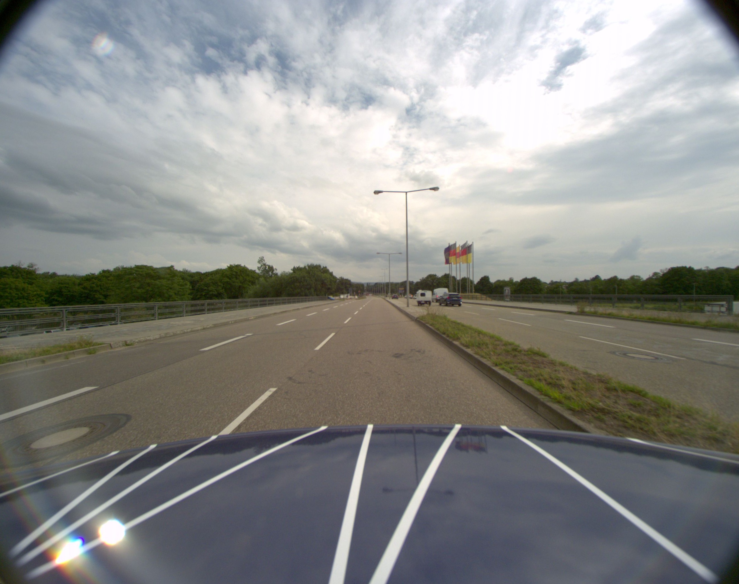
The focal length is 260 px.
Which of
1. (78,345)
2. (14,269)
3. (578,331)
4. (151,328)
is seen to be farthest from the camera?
(14,269)

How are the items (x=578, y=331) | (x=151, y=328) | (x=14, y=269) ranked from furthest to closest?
(x=14, y=269), (x=151, y=328), (x=578, y=331)

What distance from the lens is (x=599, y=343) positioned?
865 centimetres

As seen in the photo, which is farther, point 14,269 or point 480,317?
point 14,269

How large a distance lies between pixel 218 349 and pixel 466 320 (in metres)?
12.2

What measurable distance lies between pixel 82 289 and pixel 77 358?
89.2 metres

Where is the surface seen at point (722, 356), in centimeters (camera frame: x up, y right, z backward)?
(-167, 964, -712)

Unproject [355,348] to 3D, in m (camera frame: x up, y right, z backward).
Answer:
(-1.63, -0.46, -7.87)

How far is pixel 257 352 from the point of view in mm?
7973

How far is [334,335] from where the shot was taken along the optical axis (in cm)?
1053

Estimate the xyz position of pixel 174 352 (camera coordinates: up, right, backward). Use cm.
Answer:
(-186, -633, -836)

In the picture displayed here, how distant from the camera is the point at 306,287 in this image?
2337 inches

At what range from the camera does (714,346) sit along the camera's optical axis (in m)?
8.44

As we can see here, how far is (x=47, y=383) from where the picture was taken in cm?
560

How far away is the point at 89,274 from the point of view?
7838cm

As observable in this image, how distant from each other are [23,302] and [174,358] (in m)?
80.4

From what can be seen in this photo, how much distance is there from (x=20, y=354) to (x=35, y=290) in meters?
81.1

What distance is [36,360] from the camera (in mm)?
6805

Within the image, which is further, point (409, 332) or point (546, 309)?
point (546, 309)

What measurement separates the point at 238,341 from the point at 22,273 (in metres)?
98.1

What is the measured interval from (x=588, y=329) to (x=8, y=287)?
93.6m

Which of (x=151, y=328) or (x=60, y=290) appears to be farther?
(x=60, y=290)

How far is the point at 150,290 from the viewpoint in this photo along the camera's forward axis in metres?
64.0
